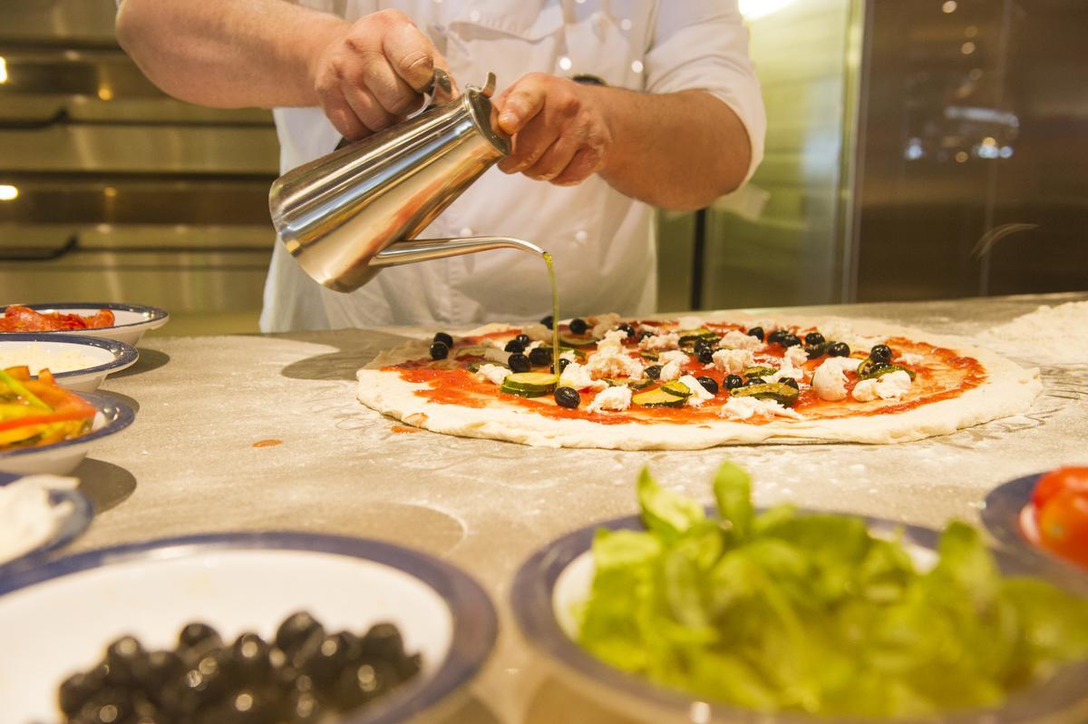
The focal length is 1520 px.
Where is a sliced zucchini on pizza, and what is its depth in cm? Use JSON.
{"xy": [768, 392], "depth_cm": 102.7}
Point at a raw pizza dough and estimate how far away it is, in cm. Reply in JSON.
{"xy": [711, 434], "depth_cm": 94.1}
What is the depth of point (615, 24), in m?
1.399
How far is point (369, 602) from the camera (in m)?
0.661
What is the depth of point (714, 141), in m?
1.376
